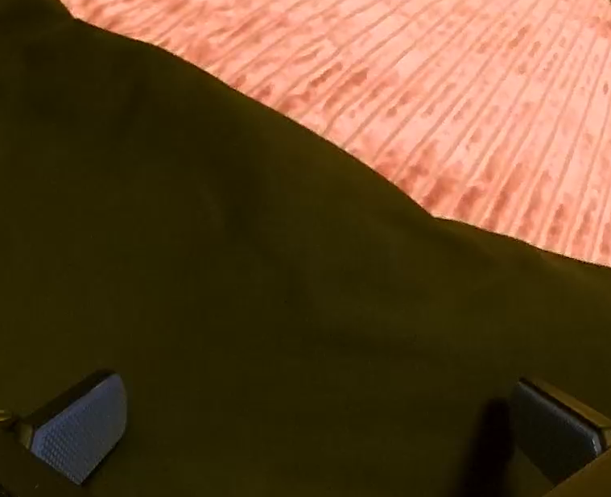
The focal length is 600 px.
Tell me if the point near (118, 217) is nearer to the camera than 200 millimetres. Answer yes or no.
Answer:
yes
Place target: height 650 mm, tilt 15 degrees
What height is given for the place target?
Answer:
650 mm
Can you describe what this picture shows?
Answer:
A large piece of dark cloth lies over a pink ribbed fabric, with two gripper fingers reaching in from the bottom corners.
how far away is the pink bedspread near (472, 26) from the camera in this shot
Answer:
approx. 373 millimetres
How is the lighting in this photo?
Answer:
It is dim and warm-toned, with the dark cloth showing very little detail.
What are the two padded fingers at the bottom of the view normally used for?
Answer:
Gripping and picking things up
